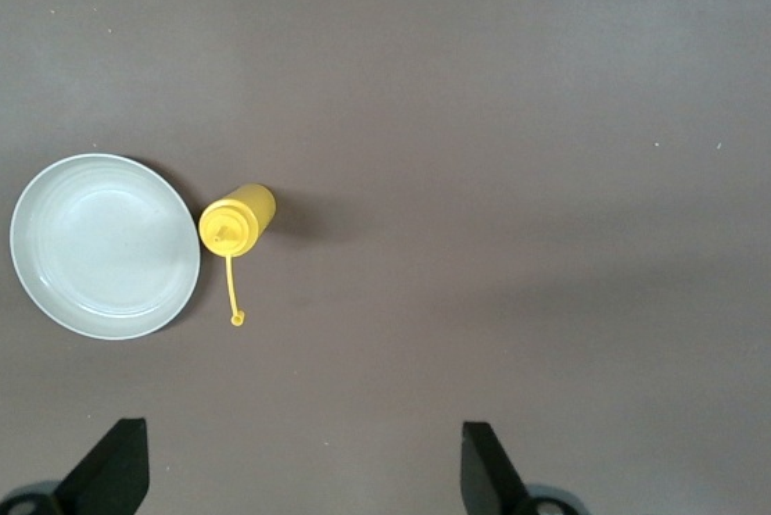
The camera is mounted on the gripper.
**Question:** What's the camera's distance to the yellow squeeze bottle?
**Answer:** around 41.1 centimetres

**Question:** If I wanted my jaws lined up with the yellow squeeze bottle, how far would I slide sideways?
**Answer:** 6.8 centimetres left

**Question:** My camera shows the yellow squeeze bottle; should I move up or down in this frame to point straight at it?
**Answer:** up

